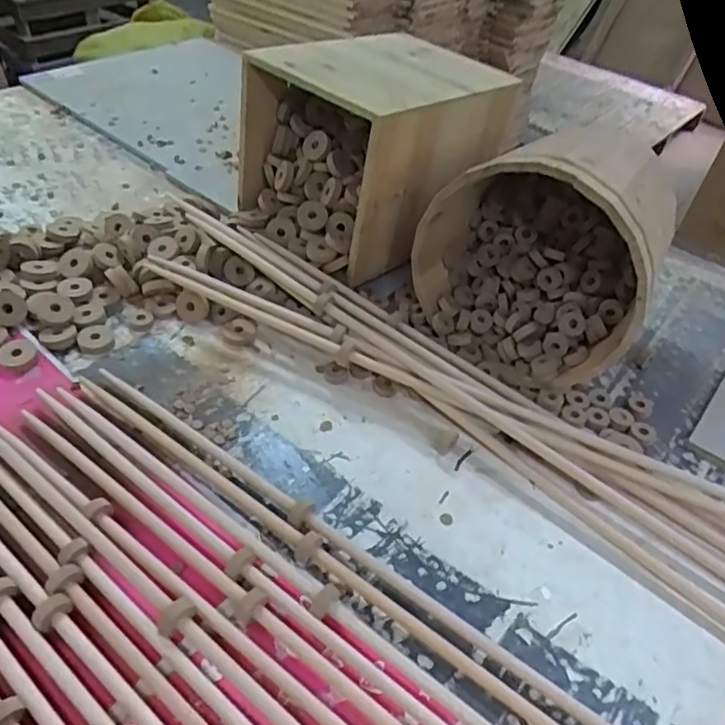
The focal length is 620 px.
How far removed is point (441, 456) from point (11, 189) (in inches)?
26.76

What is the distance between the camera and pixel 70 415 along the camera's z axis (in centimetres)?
55.7

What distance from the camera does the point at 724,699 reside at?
1.442 ft

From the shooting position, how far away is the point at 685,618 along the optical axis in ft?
1.575

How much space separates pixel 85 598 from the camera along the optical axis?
1.414ft

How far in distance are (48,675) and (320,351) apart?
359mm

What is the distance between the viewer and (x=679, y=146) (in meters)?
2.416

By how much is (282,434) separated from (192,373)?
4.69 inches

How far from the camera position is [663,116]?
2392 millimetres

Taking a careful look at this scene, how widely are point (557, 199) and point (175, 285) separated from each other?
1.386 feet

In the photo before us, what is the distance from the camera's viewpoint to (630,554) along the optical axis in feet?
1.720

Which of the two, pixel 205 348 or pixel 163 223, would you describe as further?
pixel 163 223

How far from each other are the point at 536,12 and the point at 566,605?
58.48 inches

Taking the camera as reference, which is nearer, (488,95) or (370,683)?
(370,683)

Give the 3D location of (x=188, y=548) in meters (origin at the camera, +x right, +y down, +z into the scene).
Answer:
(-0.132, 0.141, 0.468)

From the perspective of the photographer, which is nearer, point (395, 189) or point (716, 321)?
point (395, 189)

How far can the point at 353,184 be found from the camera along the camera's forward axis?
2.237 ft

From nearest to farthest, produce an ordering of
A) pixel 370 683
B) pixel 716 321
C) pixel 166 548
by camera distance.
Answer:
pixel 370 683 < pixel 166 548 < pixel 716 321

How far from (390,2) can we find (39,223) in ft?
2.621

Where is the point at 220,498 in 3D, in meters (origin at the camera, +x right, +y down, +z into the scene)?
(-0.118, 0.112, 0.511)

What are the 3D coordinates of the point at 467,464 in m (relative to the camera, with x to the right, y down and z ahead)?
(0.097, 0.094, 0.570)

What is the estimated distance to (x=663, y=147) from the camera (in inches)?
91.56

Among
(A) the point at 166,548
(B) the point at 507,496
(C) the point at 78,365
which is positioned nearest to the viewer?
(A) the point at 166,548
